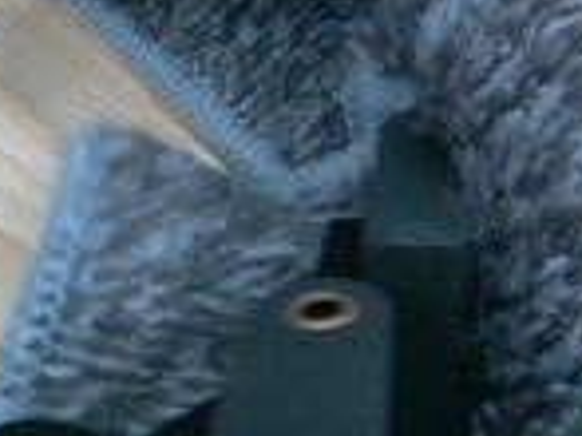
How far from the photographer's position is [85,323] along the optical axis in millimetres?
100

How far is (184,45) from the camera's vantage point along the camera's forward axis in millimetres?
120

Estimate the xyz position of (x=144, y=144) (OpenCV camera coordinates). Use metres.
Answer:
(-0.018, -0.010, 0.114)

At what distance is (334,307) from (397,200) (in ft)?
0.045

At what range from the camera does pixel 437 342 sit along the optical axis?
77 mm

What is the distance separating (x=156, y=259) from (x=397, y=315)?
3.5cm

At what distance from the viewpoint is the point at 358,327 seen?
69 mm

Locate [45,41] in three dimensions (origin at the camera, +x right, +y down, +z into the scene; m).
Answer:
(-0.035, -0.026, 0.134)

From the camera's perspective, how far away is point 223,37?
12.1cm

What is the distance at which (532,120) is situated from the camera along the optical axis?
0.079 metres

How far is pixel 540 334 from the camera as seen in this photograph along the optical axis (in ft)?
0.249

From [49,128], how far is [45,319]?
0.137 feet

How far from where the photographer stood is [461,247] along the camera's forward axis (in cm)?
7.6

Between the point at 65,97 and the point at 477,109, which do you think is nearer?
the point at 477,109

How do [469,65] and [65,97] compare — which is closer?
[469,65]

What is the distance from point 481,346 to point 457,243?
0.43 inches

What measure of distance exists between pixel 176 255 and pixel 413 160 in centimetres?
3.0

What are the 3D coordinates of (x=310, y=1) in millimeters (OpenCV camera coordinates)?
(3, -31, 123)

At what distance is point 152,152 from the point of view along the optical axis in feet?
0.375
